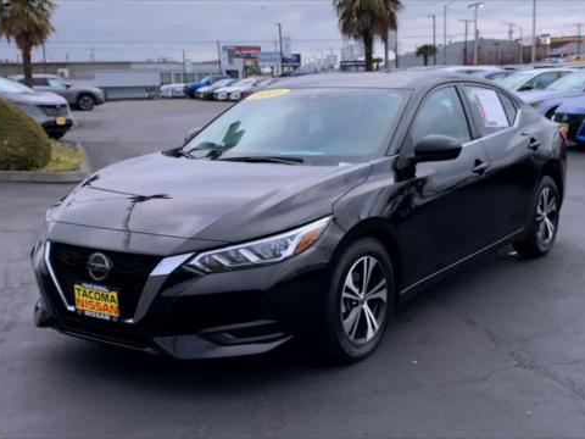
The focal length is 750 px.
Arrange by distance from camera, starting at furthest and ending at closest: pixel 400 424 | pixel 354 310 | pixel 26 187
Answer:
1. pixel 26 187
2. pixel 354 310
3. pixel 400 424

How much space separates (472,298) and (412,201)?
126 centimetres

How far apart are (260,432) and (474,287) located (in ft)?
9.06

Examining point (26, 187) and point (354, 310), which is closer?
point (354, 310)

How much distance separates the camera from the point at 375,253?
4.21 metres

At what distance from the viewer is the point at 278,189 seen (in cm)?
395

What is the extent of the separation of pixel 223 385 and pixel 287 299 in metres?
0.65

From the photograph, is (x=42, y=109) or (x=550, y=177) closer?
(x=550, y=177)

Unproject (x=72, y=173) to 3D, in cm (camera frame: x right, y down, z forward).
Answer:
(-327, -68, 1113)

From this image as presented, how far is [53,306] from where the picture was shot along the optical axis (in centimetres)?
397

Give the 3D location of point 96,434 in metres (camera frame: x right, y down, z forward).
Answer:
(-0.90, 0.99, 3.44)

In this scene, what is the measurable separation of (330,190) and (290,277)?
624 millimetres

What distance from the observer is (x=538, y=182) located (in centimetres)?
618

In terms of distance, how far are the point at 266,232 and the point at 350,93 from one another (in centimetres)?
179

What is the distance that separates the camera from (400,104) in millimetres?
4860

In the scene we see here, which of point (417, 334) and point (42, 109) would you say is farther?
point (42, 109)

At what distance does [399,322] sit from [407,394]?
1098mm

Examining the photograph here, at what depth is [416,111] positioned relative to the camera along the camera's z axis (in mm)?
4859

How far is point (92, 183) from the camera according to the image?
456 centimetres

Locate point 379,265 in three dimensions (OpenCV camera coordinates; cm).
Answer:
(50, 26, 427)

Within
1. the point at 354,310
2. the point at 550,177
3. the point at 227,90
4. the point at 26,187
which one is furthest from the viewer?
the point at 227,90

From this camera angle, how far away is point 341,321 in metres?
3.99

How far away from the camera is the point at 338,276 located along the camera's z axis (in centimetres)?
390
